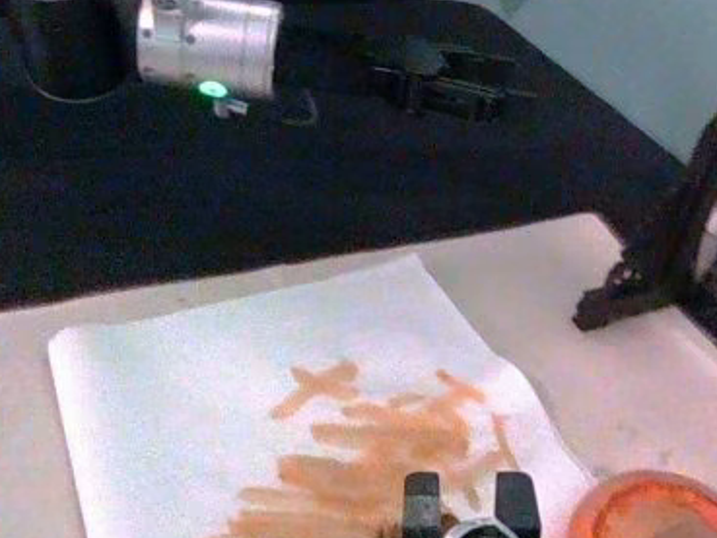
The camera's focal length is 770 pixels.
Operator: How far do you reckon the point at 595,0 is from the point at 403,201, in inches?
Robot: Somewhere around 13.1 in.
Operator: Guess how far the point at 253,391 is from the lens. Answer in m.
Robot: It's 0.415 m away.
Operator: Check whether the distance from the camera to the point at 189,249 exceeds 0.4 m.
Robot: yes
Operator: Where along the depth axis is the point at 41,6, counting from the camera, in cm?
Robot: 39.5 cm.
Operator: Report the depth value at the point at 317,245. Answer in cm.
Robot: It's about 52.2 cm away.
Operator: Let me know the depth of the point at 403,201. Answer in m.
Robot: Its depth is about 0.572 m.
